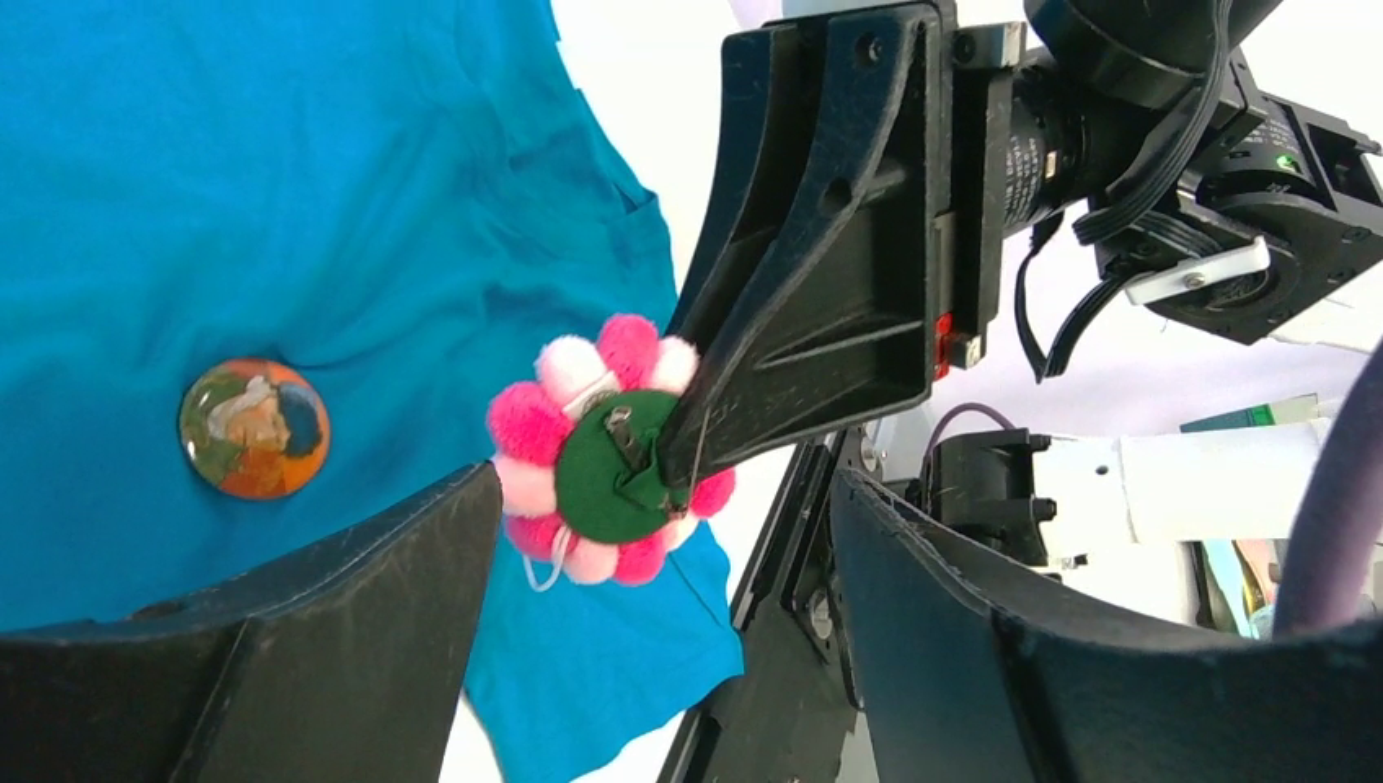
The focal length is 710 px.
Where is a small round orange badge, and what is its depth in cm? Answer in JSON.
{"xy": [251, 416], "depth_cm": 21.2}
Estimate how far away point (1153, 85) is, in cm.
20.2
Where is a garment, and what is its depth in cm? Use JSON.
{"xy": [323, 191], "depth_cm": 24.5}
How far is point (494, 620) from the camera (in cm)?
27.3
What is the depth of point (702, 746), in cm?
36.9
